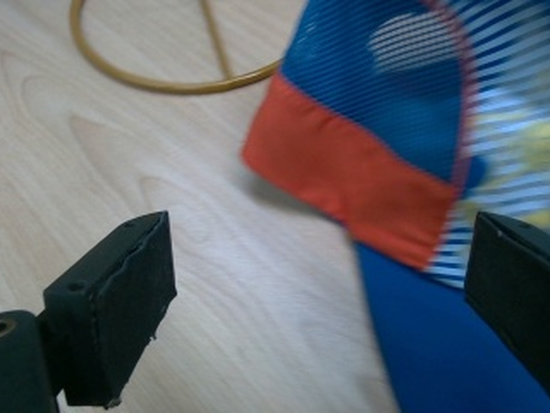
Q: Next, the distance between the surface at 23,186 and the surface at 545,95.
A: around 20.6cm
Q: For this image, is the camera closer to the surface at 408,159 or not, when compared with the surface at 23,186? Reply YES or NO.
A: YES
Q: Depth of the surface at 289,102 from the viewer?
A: around 14.4cm
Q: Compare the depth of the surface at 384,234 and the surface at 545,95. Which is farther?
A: the surface at 384,234
